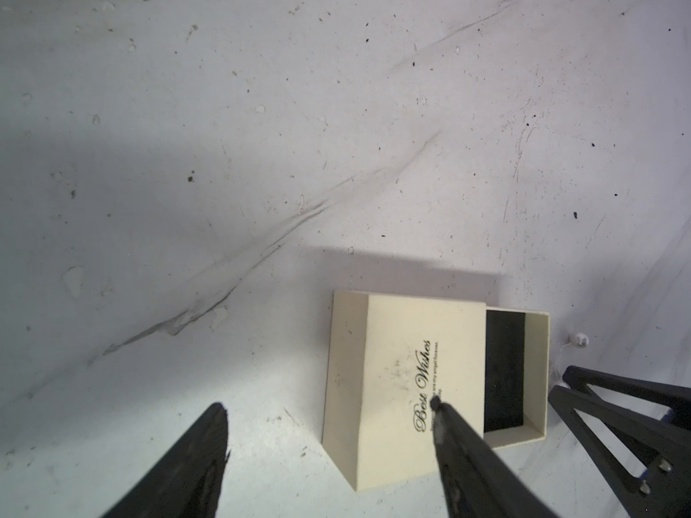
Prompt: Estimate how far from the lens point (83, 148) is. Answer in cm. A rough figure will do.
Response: Approximately 11 cm.

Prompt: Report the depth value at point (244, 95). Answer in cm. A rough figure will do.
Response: Estimated at 14 cm.

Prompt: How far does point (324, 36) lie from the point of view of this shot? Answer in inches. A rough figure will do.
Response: Around 6 in.

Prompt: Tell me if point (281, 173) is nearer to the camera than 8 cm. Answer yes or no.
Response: no

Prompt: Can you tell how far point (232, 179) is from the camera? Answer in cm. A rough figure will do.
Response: Approximately 14 cm.

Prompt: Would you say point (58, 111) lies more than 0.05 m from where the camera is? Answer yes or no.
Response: yes

